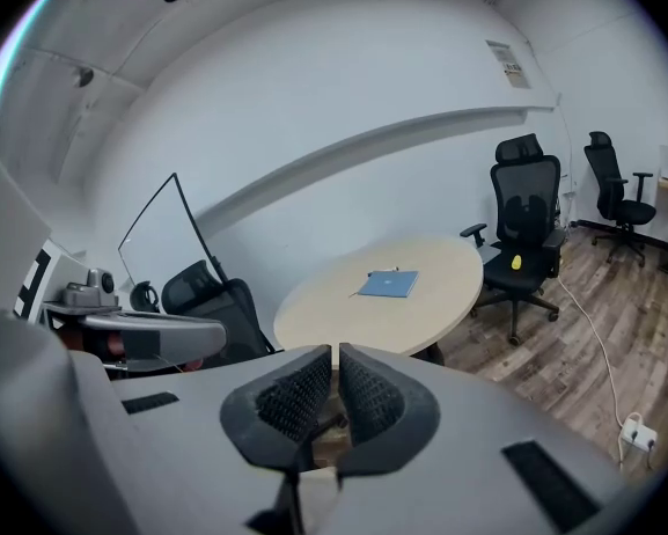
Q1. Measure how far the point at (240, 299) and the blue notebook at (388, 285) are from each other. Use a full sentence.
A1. Taking depth into account, the point at (240, 299) and the blue notebook at (388, 285) are 0.657 m apart.

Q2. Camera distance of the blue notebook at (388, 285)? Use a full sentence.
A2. From the lens, the blue notebook at (388, 285) is about 0.680 m away.

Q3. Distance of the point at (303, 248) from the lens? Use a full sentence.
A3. The point at (303, 248) lies at roughly 1.340 m from the camera.

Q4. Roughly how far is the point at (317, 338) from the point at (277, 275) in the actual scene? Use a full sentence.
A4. A straight line from the point at (317, 338) to the point at (277, 275) would be 0.936 m long.

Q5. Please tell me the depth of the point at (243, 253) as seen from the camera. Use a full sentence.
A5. From where the picture was taken, the point at (243, 253) is about 1.343 m away.

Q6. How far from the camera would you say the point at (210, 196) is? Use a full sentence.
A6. Measured from the camera, the point at (210, 196) is 1.062 m away.

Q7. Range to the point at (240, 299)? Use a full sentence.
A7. Looking through the camera, the point at (240, 299) is about 0.751 m away.

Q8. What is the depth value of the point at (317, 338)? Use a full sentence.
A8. The distance between the lens and the point at (317, 338) is 0.582 m.

